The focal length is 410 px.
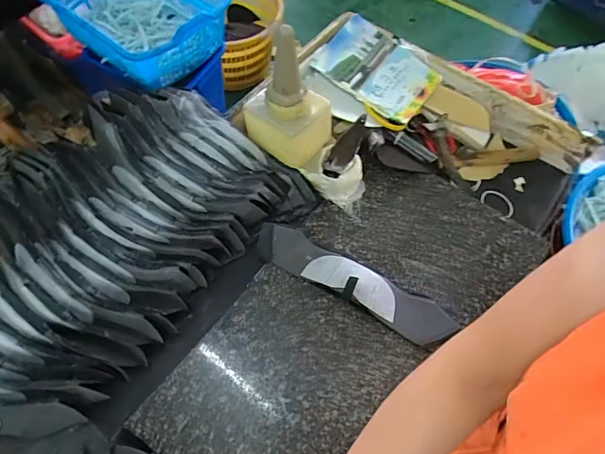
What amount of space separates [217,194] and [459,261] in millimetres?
393

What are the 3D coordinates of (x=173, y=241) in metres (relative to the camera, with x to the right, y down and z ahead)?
(-0.186, 0.021, 0.589)

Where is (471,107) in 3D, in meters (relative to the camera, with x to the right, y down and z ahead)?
(0.304, -0.217, 0.764)

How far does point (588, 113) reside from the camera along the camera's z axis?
1242 millimetres

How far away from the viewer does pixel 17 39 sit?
1469 millimetres

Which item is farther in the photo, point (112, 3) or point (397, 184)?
point (112, 3)

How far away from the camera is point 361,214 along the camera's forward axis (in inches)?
27.62

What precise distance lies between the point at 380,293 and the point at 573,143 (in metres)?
0.420

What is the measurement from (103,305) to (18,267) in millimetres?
109

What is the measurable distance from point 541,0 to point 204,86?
1273mm

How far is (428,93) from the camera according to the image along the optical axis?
75.3 centimetres

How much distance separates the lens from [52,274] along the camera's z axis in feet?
1.640

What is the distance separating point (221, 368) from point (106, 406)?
0.163 metres

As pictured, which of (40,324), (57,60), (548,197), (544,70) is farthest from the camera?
(57,60)

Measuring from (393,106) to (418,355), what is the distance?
0.420 m

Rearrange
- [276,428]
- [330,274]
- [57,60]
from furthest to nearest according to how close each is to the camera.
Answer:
[57,60], [330,274], [276,428]

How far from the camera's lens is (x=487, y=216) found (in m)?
0.704

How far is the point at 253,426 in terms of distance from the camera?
0.547m

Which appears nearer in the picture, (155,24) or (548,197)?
(548,197)

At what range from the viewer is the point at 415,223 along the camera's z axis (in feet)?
2.280

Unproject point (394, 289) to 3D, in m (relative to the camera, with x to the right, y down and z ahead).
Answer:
(0.138, 0.094, 0.629)

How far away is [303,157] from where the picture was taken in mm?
687

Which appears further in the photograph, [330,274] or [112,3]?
[112,3]
